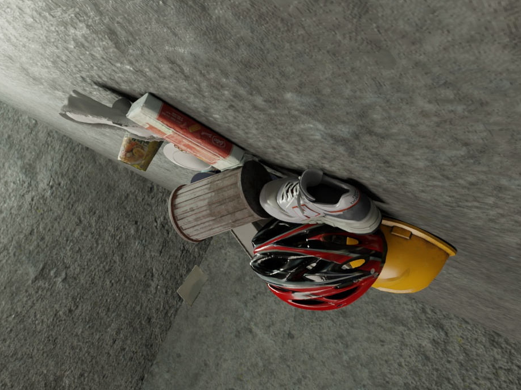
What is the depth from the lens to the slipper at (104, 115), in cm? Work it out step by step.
Edge pixels: (59, 112), (162, 139)
Real size across the view ≈ 21.3 cm
Apparent size = √((162 − 59)² + (139 − 112)²) = 106 px
Focal length ≈ 520 px
Depth = focal length × real size / apparent size = 520 × 21.3 / 106 = 104.5 cm
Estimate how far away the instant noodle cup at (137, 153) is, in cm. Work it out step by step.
Edge pixels: (122, 140), (158, 150)
Real size across the view ≈ 8.5 cm
Apparent size = √((158 − 122)² + (150 − 140)²) = 37 px
Depth = focal length × real size / apparent size = 520 × 8.5 / 37 = 119.5 cm
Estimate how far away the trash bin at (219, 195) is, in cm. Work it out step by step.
Edge pixels: (169, 214), (272, 179)
Real size across the view ≈ 23.0 cm
Apparent size = √((272 − 169)² + (214 − 179)²) = 109 px
Depth = focal length × real size / apparent size = 520 × 23.0 / 109 = 109.7 cm
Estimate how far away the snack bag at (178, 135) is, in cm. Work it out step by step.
Edge pixels: (133, 102), (241, 165)
Real size across the view ≈ 23.3 cm
Apparent size = √((241 − 133)² + (165 − 102)²) = 125 px
Depth = focal length × real size / apparent size = 520 × 23.3 / 125 = 96.9 cm
